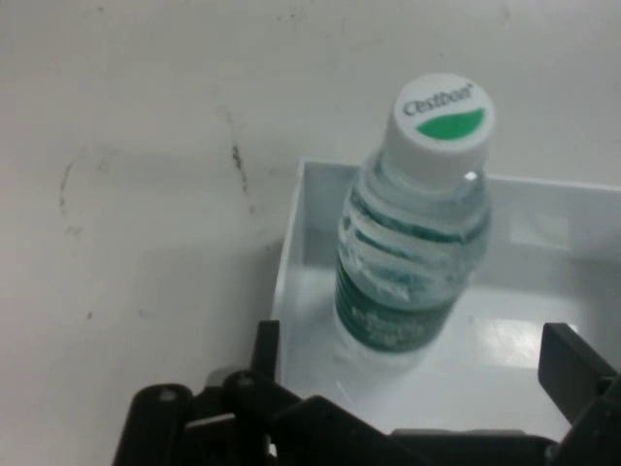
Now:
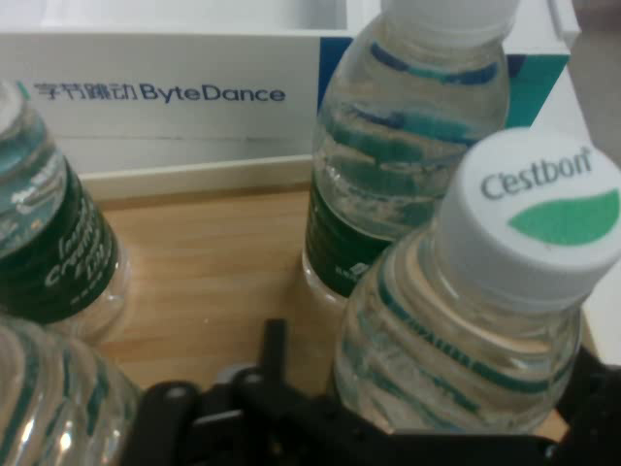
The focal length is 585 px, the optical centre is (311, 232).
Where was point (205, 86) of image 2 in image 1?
out of view
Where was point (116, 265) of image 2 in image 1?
out of view
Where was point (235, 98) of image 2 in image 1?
out of view
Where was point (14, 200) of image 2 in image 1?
out of view
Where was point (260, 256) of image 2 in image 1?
out of view
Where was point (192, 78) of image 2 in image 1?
out of view
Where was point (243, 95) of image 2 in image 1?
out of view
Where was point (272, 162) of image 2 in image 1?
out of view
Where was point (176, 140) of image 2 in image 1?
out of view
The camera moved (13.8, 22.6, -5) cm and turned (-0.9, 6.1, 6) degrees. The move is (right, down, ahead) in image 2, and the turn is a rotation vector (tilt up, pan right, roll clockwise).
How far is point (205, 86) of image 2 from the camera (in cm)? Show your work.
Same point in image 1: out of view, so can't triangulate
Depth ≈ 29.8 cm
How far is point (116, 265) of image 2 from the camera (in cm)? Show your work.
Same point in image 1: out of view, so can't triangulate
Depth ≈ 27.7 cm
